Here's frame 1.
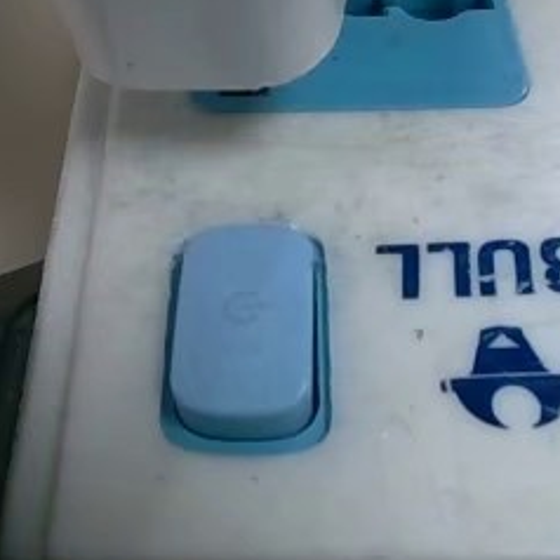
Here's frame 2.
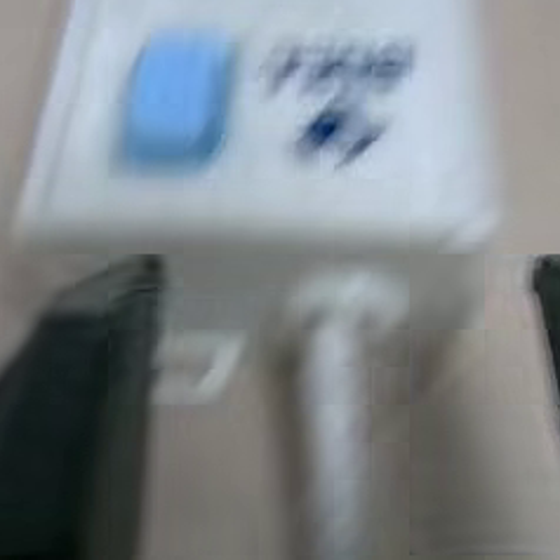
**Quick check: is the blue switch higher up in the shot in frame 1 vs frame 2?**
no

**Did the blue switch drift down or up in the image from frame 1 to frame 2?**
up

